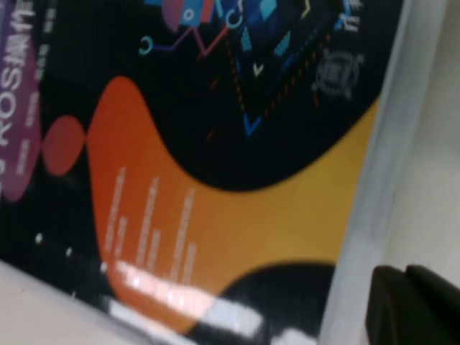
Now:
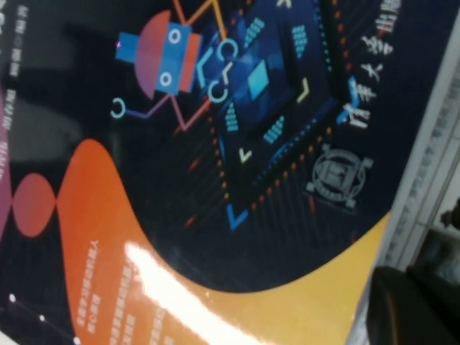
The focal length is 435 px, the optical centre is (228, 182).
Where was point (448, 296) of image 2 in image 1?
on the gripper
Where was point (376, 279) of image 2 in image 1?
on the gripper
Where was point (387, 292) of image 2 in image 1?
on the gripper
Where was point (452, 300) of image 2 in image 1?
on the gripper
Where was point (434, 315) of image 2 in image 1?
on the gripper
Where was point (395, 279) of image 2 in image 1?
on the gripper
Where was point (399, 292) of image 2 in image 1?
on the gripper
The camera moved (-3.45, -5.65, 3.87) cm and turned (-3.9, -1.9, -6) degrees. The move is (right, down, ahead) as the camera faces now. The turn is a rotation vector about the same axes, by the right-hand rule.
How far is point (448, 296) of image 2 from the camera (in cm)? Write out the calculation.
Match in image 1: it moves with the camera, so can't triangulate
Estimated depth ≈ 9.7 cm
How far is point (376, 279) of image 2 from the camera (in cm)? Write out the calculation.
Match in image 1: it moves with the camera, so can't triangulate
Estimated depth ≈ 11.1 cm
